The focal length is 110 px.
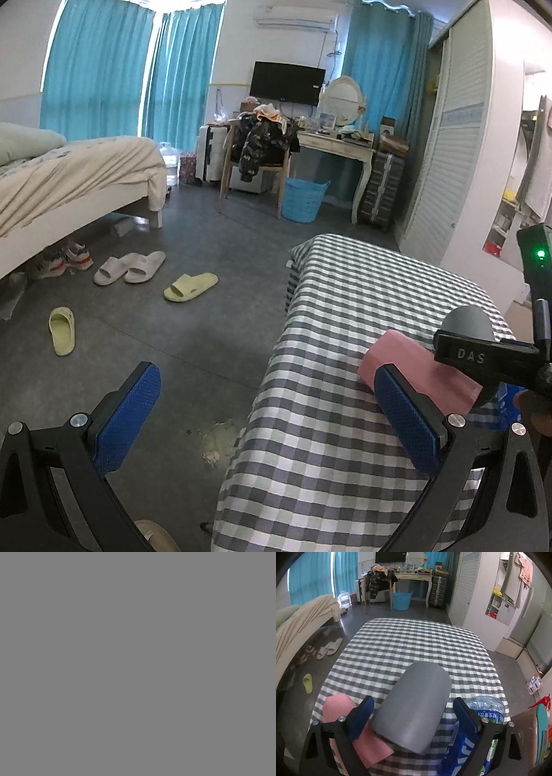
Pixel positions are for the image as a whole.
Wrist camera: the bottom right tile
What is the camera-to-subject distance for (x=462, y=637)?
29.3cm

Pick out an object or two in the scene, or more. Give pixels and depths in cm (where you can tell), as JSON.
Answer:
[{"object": "checked table", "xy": [414, 641], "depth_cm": 25.7}, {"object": "grey cup", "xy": [415, 703], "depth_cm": 9.3}, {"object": "blue water bottle", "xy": [490, 715]}, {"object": "pink faceted cup", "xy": [373, 748], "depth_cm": 7.9}]

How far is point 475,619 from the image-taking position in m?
0.897

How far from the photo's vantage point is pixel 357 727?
0.221 feet

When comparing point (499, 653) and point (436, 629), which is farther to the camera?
point (499, 653)

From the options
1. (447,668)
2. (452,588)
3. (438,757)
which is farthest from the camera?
(452,588)

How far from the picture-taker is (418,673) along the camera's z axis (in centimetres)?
11.8

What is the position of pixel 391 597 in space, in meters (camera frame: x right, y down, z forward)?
(-0.377, -1.170, 1.449)

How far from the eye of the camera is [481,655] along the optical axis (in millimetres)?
249

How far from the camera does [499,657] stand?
110.8 cm

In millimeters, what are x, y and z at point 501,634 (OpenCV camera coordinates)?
(1065, -415, 929)

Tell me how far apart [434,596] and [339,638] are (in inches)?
70.81

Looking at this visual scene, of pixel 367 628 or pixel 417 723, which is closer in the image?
pixel 417 723

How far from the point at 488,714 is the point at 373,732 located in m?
0.124

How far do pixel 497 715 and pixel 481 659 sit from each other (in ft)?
0.633

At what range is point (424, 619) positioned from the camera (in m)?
1.483

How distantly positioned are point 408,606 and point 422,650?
182.5 centimetres

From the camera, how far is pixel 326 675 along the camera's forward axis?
71.5cm
